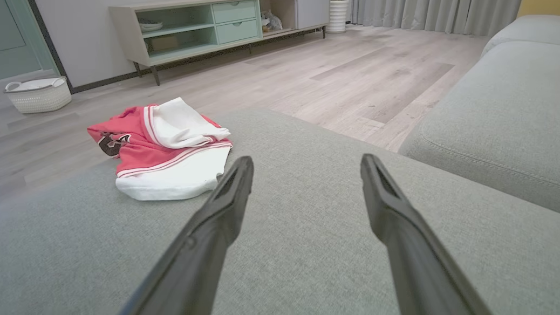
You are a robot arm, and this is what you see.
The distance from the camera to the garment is 0.41 m.
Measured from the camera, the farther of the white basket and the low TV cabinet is the low TV cabinet.
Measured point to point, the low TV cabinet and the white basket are 1.24 m apart.
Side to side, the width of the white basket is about 0.20 m.
